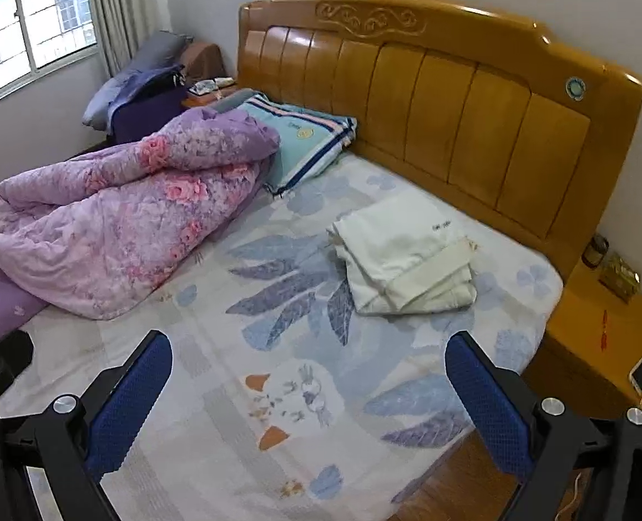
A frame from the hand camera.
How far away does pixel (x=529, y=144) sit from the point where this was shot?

By my estimate, pixel (x=529, y=144) is 66.3 cm from the camera.

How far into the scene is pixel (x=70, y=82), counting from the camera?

Relative to the camera, pixel (x=70, y=82) sits at a depth of 208.9 cm.

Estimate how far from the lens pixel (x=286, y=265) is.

The range from the camera to pixel (x=286, y=265) is 82.7 cm.

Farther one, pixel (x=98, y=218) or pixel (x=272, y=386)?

Measured from the camera, the farther of pixel (x=98, y=218) and pixel (x=272, y=386) is pixel (x=98, y=218).

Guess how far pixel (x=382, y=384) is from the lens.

The depth at pixel (x=382, y=384) is 59.7 cm.

